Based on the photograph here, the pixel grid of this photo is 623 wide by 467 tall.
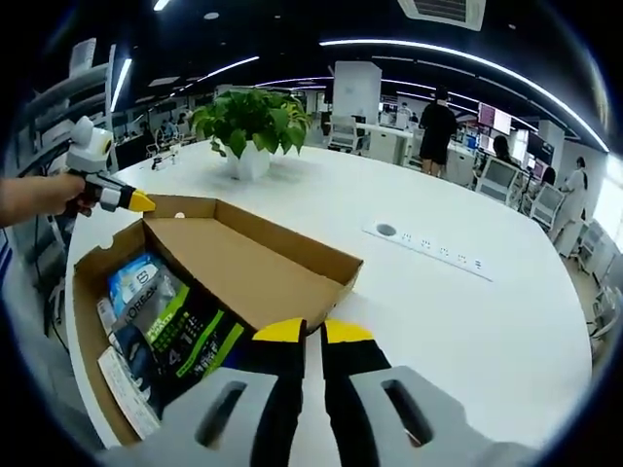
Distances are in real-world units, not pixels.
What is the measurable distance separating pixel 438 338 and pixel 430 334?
0.042 ft

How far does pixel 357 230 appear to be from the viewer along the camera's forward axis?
1.299ft

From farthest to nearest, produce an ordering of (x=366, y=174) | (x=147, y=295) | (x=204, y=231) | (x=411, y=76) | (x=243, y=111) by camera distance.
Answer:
(x=411, y=76) > (x=366, y=174) > (x=243, y=111) > (x=204, y=231) > (x=147, y=295)

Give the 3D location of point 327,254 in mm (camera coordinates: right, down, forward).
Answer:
(20, 32, 266)

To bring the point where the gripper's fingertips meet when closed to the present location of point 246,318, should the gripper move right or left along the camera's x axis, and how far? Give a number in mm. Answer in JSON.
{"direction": "left", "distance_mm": 59}

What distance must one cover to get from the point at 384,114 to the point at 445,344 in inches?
226.98

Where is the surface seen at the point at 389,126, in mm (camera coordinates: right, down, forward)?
(1942, -2579, 4405)

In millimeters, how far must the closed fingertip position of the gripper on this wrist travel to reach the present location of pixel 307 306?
59

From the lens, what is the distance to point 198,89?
4.686 m

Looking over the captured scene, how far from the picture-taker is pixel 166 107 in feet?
14.431

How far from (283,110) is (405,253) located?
1.502ft

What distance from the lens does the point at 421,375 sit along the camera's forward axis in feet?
0.520

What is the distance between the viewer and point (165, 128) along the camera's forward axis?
4515 millimetres

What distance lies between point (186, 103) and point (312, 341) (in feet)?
24.135

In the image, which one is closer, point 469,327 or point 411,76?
point 469,327

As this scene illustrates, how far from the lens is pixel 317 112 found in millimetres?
5188

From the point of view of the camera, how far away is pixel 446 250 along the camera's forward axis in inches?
13.55

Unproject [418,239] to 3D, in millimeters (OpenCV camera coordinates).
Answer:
(212, 19, 372)

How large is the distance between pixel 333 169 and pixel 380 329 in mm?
609

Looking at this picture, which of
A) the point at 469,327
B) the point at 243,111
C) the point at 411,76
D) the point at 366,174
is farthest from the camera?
the point at 411,76

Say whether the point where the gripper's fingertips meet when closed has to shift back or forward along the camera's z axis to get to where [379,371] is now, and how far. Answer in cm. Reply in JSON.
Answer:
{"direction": "back", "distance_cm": 7.2}

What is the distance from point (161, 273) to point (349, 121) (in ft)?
10.821

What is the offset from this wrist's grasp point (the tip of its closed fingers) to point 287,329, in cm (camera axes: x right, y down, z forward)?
(-2.4, -0.5, -3.3)

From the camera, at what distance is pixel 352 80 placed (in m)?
4.289

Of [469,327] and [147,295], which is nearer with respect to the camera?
[147,295]

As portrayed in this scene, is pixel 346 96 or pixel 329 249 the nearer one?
pixel 329 249

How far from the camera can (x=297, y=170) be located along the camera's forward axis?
0.700 meters
